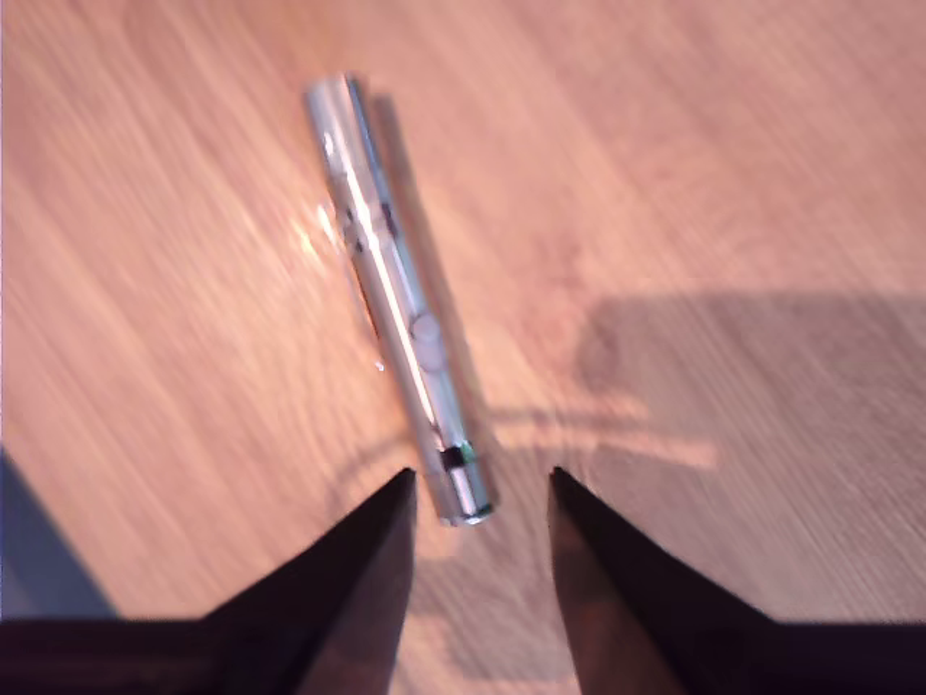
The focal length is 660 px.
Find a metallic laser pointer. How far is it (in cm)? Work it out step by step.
Pixel: (407, 326)
Edges: (323, 80), (470, 524)
Apparent size = √((470 - 323)² + (524 - 80)²) = 468 px
Real size ≈ 11.4 cm
Depth = focal length × real size / apparent size = 660 × 11.4 / 468 = 16.1 cm
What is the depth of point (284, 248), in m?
0.17
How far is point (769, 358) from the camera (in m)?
0.17
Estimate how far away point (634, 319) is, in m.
0.17
